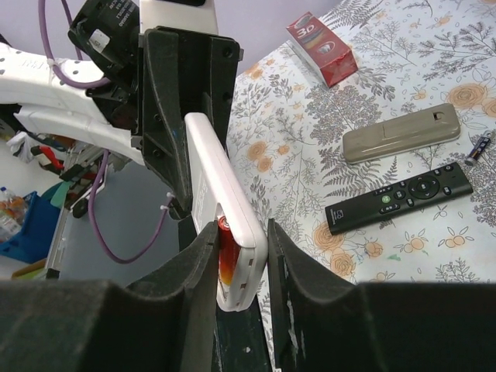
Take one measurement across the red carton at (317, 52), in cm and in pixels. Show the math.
Physical size ≈ 6.3 cm
Edges: (307, 63), (335, 35)
Size in the image = √((335 − 307)² + (63 − 35)²) = 40 px
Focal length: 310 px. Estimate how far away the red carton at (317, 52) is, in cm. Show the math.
Distance from the camera = focal length × physical size ÷ size in the image = 310 × 6.3 ÷ 40 = 48.8 cm
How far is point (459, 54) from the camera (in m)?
0.400
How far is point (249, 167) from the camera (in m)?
0.521
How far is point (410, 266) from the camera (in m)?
0.307
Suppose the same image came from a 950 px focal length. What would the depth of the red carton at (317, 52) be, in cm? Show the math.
Distance from the camera = focal length × physical size ÷ size in the image = 950 × 6.3 ÷ 40 = 149.6 cm
